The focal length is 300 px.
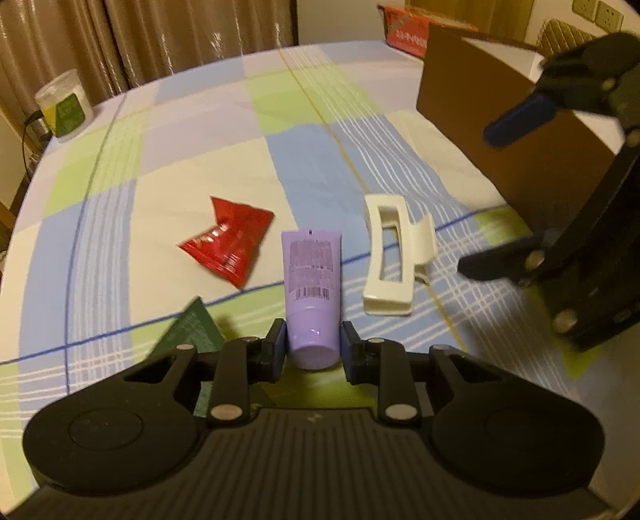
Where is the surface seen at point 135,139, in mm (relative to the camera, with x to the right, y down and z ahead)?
(-228, -146, 308)

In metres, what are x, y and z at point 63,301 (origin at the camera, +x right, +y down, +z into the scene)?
(-0.220, 0.041, 0.190)

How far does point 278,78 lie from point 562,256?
417 mm

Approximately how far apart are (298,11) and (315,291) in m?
1.370

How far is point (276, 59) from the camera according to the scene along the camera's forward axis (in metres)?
0.423

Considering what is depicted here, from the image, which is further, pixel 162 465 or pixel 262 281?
pixel 262 281

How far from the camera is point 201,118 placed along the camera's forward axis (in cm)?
32.2

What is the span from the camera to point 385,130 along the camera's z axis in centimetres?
30.1

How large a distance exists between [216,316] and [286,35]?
1383 millimetres

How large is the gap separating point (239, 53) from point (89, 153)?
44.83 inches

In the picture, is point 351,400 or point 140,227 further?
point 140,227

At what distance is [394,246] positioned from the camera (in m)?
0.218

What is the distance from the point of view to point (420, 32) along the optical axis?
0.382m

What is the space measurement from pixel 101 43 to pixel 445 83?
1.326m

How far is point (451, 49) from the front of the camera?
0.226 metres

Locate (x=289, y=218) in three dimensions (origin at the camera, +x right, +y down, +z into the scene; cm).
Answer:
(-2.0, -2.8, 23.4)

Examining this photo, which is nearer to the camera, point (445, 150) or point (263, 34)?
point (445, 150)

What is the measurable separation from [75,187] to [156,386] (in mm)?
339

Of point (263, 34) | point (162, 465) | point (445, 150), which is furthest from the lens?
point (263, 34)

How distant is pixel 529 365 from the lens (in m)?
0.161

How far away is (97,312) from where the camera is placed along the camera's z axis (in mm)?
187

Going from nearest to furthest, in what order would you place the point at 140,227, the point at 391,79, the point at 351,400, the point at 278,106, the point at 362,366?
1. the point at 362,366
2. the point at 351,400
3. the point at 140,227
4. the point at 278,106
5. the point at 391,79

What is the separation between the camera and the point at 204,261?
0.620 feet
